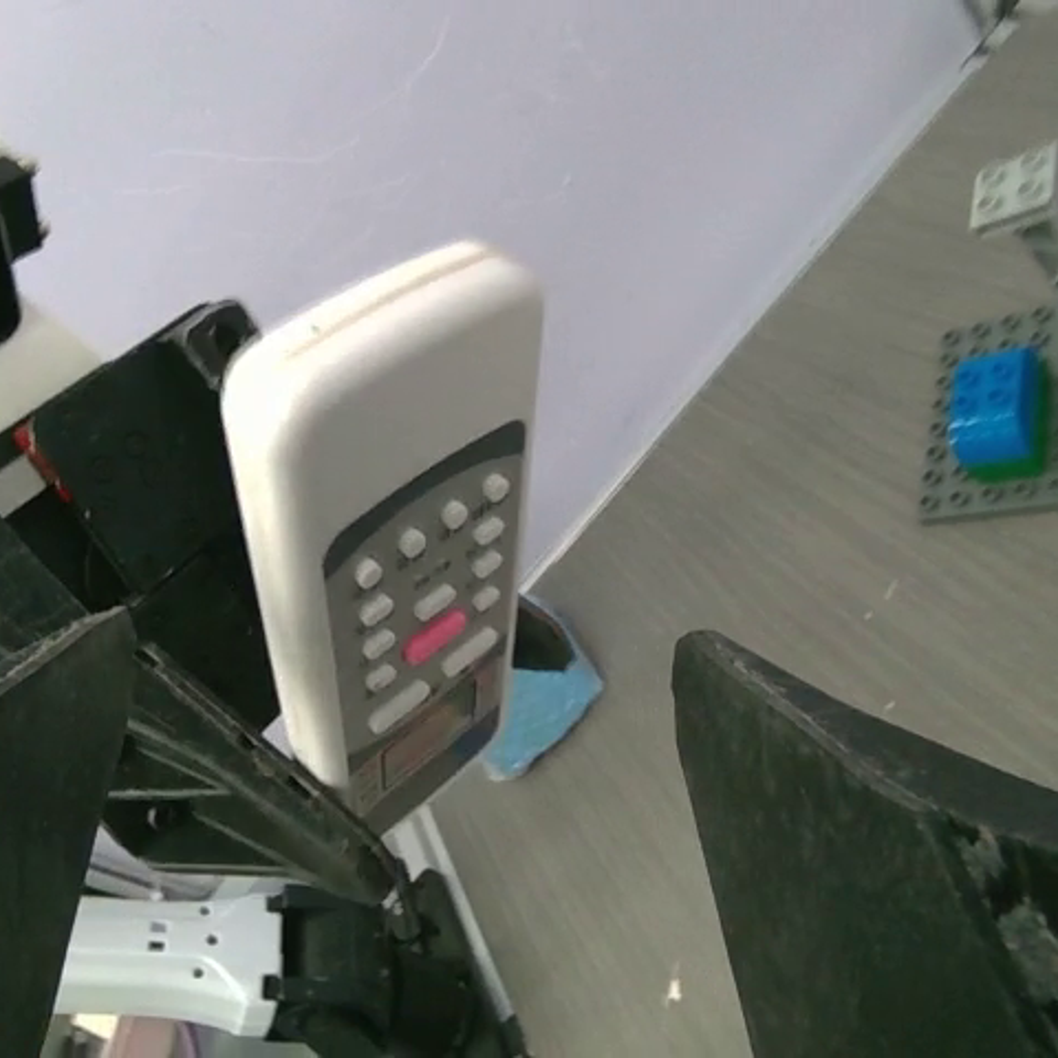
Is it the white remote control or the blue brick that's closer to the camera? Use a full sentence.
Of the white remote control and the blue brick, the shallower in depth is the white remote control.
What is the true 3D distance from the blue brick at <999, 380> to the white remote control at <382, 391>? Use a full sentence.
The segment joining the blue brick at <999, 380> and the white remote control at <382, 391> has a length of 0.46 metres.
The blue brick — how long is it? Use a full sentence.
At full length, the blue brick measures close to 0.06 metres.
